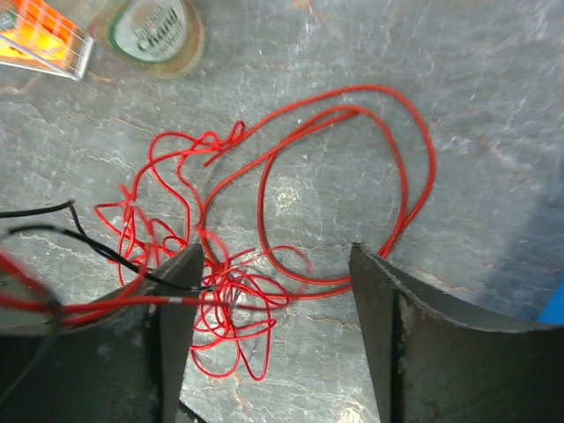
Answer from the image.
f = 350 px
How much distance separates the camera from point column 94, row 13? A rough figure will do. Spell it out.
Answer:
nineteen centimetres
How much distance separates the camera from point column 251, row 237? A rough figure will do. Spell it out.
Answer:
twenty-four centimetres
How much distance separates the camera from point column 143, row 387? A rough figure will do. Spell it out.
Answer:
eight centimetres
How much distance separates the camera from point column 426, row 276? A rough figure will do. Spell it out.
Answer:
twenty-one centimetres
